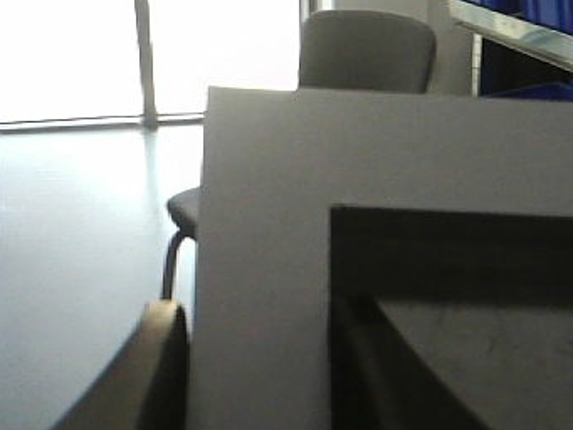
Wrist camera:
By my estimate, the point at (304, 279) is 11 centimetres from the camera.
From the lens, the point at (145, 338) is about 11 centimetres away.
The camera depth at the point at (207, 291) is 11 centimetres.
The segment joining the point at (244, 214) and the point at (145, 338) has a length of 2 centimetres.
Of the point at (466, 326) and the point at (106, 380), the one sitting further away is the point at (466, 326).
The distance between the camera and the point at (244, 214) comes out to 11 centimetres.
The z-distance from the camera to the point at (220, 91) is 12 centimetres.
